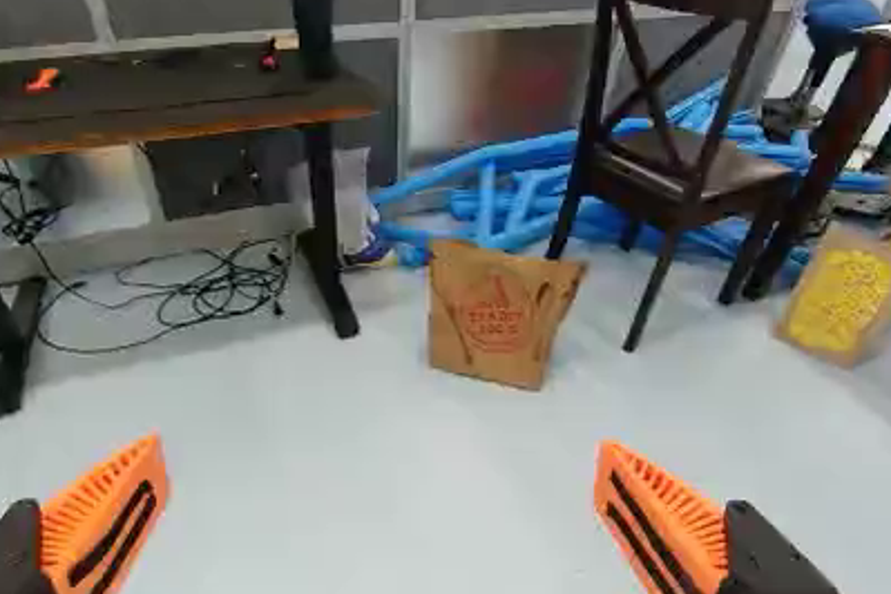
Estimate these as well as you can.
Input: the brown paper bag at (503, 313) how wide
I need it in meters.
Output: Probably around 0.317 meters.
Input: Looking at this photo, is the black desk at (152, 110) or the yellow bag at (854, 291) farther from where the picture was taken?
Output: My answer is the yellow bag.
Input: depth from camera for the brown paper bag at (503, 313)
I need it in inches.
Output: The depth is 52.3 inches.
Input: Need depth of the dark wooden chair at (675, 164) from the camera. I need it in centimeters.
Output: Approximately 120.1 centimeters.
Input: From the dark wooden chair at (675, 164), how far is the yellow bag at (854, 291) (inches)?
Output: 25.6 inches
